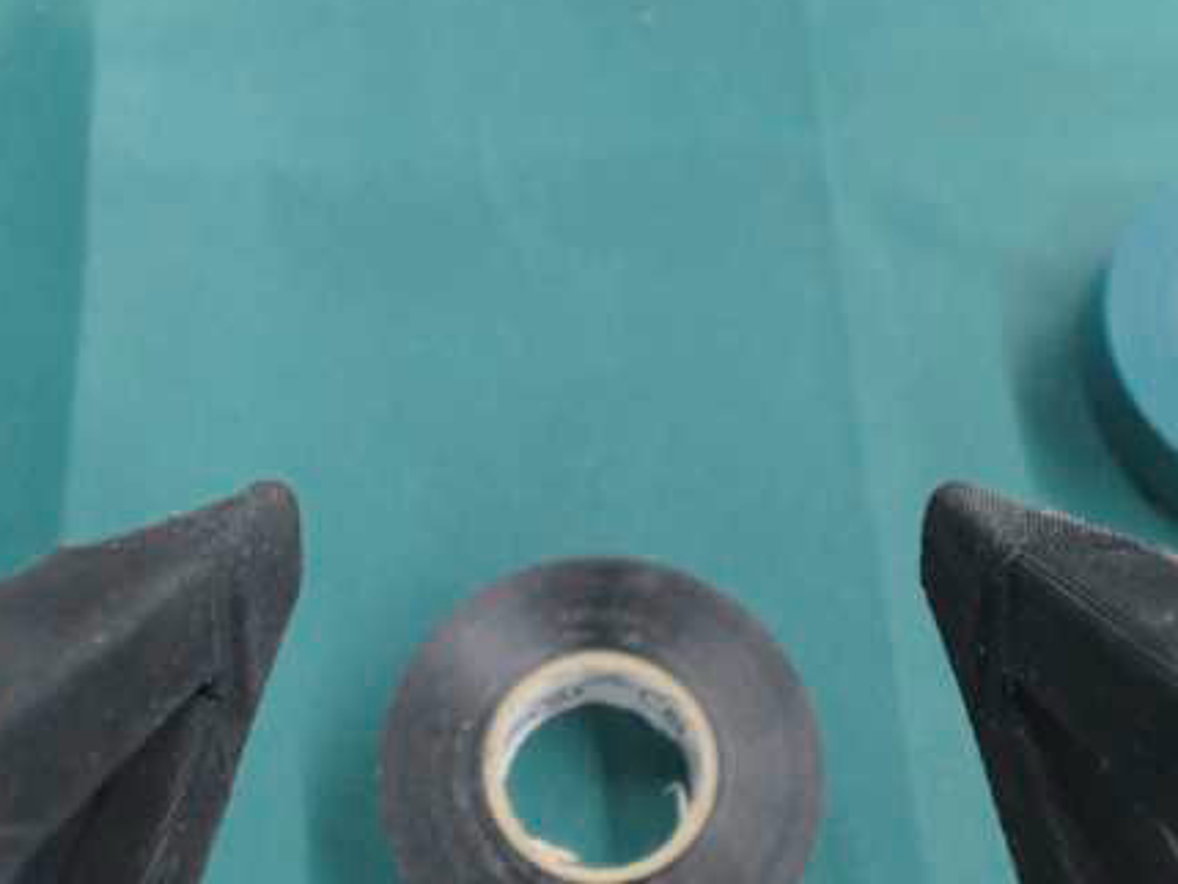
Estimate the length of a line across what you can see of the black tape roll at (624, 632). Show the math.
Real size ≈ 6.9 cm
Opposite edges: (380, 781), (819, 781)
Size in the image = 819 - 380 = 439 px
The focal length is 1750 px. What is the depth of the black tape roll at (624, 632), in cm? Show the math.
Depth = focal length * real size / size in the image = 1750 * 6.9 / 439 = 27.5 cm
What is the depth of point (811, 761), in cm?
27.5
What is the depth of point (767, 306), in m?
0.330
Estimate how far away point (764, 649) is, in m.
0.282
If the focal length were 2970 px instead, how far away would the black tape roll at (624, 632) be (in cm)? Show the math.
Depth = focal length * real size / size in the image = 2970 * 6.9 / 439 = 46.7 cm
